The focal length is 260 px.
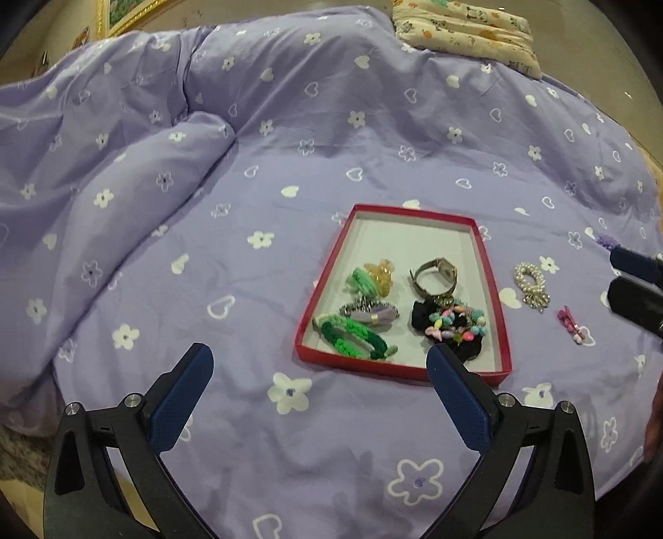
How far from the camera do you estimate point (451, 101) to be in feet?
1.505

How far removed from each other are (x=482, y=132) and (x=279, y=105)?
521mm

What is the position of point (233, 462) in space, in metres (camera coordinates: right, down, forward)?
(-0.079, 0.173, 0.177)

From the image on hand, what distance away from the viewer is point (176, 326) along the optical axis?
0.276m

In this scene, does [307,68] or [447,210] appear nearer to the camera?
[447,210]

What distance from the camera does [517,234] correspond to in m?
0.357

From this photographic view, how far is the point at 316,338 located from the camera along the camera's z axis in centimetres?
26.1

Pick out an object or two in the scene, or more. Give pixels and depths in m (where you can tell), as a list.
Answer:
- black beaded scrunchie [451,327]: 0.234 m
- pearl scrunchie [530,284]: 0.266 m
- green braided band [352,336]
- watch [435,277]: 0.314 m
- patterned pillow [463,29]
- red tray [327,282]: 0.312 m

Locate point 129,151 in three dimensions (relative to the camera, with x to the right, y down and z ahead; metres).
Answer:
(-0.437, -0.280, 0.416)

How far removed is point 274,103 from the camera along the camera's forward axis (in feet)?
1.793

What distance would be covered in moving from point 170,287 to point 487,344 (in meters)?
0.418

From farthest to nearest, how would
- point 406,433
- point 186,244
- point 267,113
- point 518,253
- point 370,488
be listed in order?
point 267,113 > point 186,244 > point 518,253 > point 406,433 > point 370,488

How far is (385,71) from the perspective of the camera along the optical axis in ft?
1.448

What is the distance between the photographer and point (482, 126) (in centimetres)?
46.5

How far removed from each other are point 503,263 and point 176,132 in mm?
734

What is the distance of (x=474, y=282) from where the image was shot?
0.977 ft

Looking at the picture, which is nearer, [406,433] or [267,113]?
[406,433]

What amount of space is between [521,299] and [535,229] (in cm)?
20.4
